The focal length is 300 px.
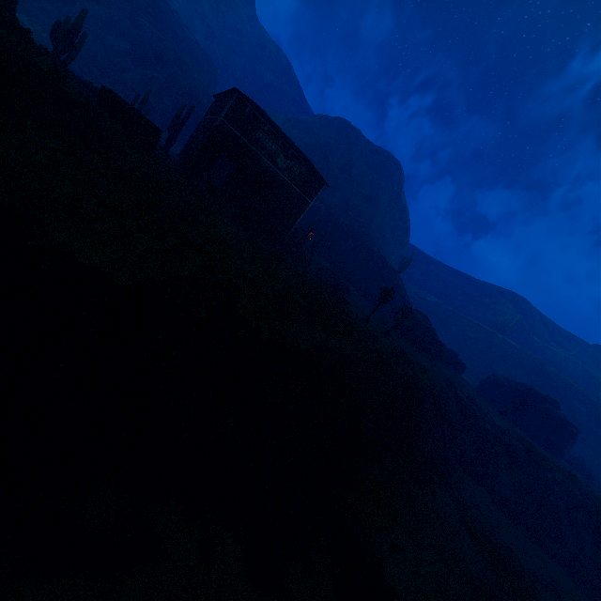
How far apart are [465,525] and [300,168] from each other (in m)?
27.3

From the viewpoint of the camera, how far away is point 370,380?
54.7 feet

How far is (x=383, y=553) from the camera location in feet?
38.1

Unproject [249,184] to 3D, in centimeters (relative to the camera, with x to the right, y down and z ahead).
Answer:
(-416, -944, 2445)

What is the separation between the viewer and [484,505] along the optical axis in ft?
72.9

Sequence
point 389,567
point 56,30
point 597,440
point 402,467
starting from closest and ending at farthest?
point 389,567, point 402,467, point 56,30, point 597,440

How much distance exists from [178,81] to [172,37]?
14.0 m

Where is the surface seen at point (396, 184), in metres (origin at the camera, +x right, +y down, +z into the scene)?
(22.06, -26.58, 68.88)

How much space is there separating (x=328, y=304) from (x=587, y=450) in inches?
2177

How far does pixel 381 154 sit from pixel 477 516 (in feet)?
224

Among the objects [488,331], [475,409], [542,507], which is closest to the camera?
[542,507]

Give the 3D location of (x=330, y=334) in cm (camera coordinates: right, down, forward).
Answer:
(163, 189, 1658)

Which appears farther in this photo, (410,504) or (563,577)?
(563,577)

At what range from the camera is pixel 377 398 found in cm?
1642

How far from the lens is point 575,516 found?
23.8 meters

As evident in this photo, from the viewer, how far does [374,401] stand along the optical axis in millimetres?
16094

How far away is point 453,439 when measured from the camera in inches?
1018

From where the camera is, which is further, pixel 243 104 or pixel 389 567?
pixel 243 104

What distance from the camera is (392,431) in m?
16.5

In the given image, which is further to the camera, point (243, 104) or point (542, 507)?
point (542, 507)

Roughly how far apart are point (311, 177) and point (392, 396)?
19.1 m

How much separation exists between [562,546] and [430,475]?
14900 millimetres

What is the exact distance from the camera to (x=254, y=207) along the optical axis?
25500mm
